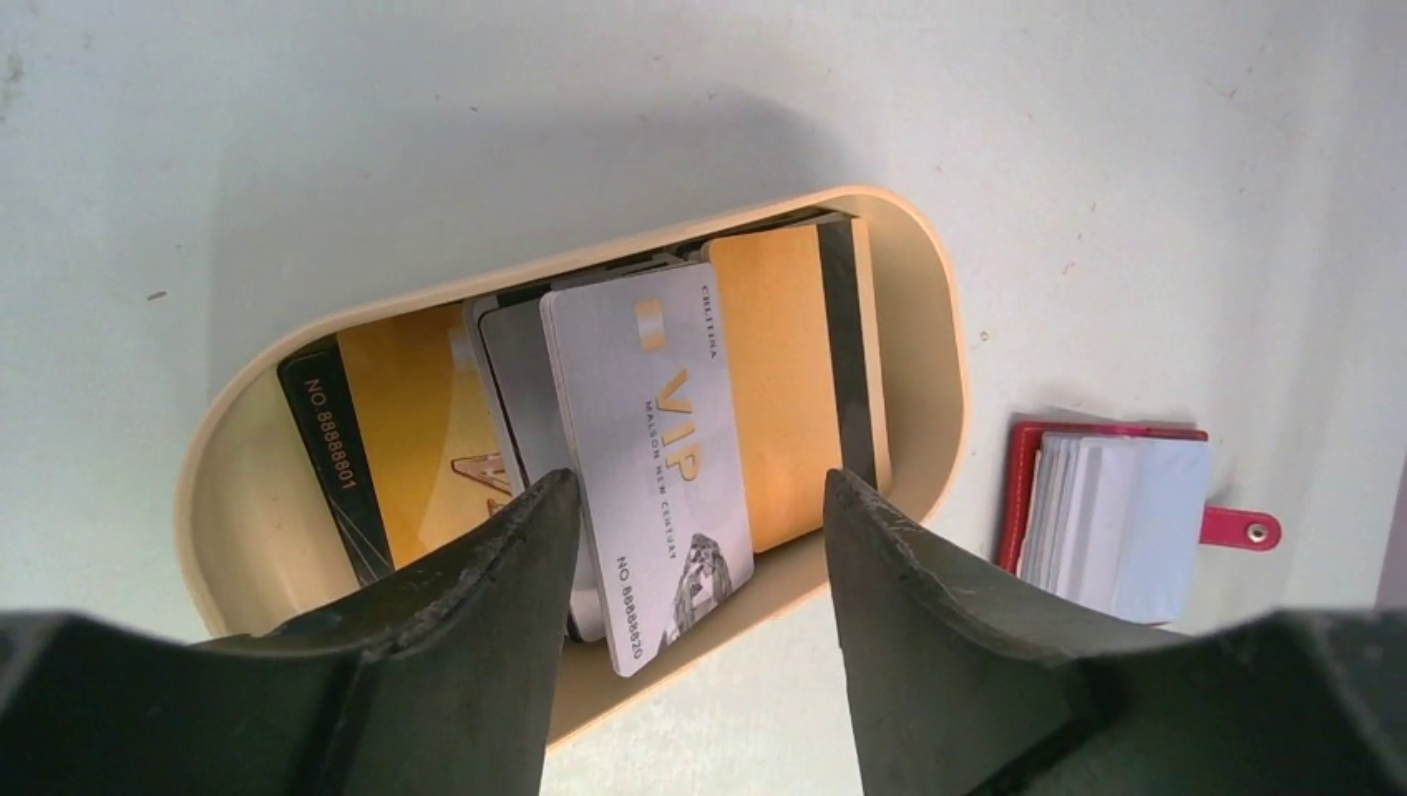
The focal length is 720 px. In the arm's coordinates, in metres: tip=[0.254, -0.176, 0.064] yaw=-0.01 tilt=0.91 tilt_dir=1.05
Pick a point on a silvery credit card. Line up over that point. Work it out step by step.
Silvery credit card: pixel (637, 349)
Going straight down, the gripper lands at: (664, 472)
Error right in the image ≈ -0.006 m
Error up in the image ≈ 0.028 m
Image right, in the arm's axes = (cos(yaw), sin(yaw)) = (cos(-0.01), sin(-0.01)) = (1.000, -0.010)
Image up, in the arm's axes = (-sin(yaw), cos(yaw)) = (0.010, 1.000)
Move = error right · image right + error up · image up = -0.006 · (1.000, -0.010) + 0.028 · (0.010, 1.000) = (-0.006, 0.028) m
Goal = tip + move = (0.254, -0.176) + (-0.006, 0.028) = (0.248, -0.148) m
Length of the move = √((-0.006)² + 0.028²) = 0.029 m
Lined up already (within 0.02 m)? 0.029 ≥ 0.02, so no
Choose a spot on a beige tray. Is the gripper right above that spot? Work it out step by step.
Beige tray: pixel (266, 564)
Going straight down, the gripper lands at: (664, 472)
Error right in the image ≈ -0.079 m
Error up in the image ≈ -0.016 m
Image right, in the arm's axes = (cos(yaw), sin(yaw)) = (cos(-0.01), sin(-0.01)) = (1.000, -0.010)
Image up, in the arm's axes = (-sin(yaw), cos(yaw)) = (0.010, 1.000)
Move = error right · image right + error up · image up = -0.079 · (1.000, -0.010) + (-0.016) · (0.010, 1.000) = (-0.079, -0.015) m
Goal = tip + move = (0.254, -0.176) + (-0.079, -0.015) = (0.175, -0.191) m
Length of the move = √((-0.079)² + (-0.015)²) = 0.080 m
Lined up (within 0.02 m)? 0.080 ≥ 0.02, so no
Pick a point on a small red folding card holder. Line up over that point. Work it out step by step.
Small red folding card holder: pixel (1233, 529)
Going straight down, the gripper lands at: (664, 472)
Error right in the image ≈ 0.359 m
Error up in the image ≈ -0.082 m
Image right, in the arm's axes = (cos(yaw), sin(yaw)) = (cos(-0.01), sin(-0.01)) = (1.000, -0.010)
Image up, in the arm's axes = (-sin(yaw), cos(yaw)) = (0.010, 1.000)
Move = error right · image right + error up · image up = 0.359 · (1.000, -0.010) + (-0.082) · (0.010, 1.000) = (0.358, -0.086) m
Goal = tip + move = (0.254, -0.176) + (0.358, -0.086) = (0.612, -0.262) m
Length of the move = √(0.358² + (-0.086)²) = 0.368 m
Lined up already (within 0.02 m)? 0.368 ≥ 0.02, so no
